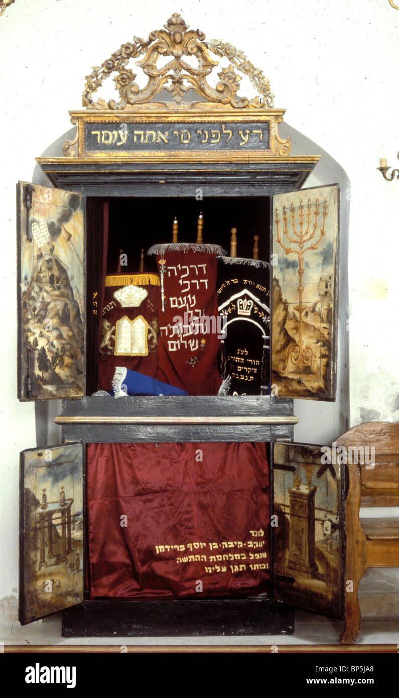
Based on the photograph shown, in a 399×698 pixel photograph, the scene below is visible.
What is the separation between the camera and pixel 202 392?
150 inches

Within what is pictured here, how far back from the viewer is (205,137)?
129 inches

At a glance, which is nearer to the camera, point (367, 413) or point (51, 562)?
point (51, 562)

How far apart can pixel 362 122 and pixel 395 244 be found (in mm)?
784

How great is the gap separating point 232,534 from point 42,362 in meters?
1.41

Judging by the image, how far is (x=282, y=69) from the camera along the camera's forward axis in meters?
3.81

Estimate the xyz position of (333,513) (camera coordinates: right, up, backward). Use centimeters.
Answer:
(68, -84, -307)

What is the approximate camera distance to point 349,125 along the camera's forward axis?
3.78 meters

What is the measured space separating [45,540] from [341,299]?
7.33 feet

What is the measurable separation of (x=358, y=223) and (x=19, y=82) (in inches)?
90.0

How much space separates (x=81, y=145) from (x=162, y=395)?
1.43 meters

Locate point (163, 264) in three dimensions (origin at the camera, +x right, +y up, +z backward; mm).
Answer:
(-223, 523, -3740)

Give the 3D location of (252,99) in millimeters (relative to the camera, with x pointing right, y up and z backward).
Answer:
(302, 1418, -3438)

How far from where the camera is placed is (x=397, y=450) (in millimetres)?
3529

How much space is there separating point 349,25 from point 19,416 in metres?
3.16

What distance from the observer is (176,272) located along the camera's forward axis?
3738mm

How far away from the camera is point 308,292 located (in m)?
3.19

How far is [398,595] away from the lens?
3580 millimetres

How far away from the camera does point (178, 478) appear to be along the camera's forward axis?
11.1 feet
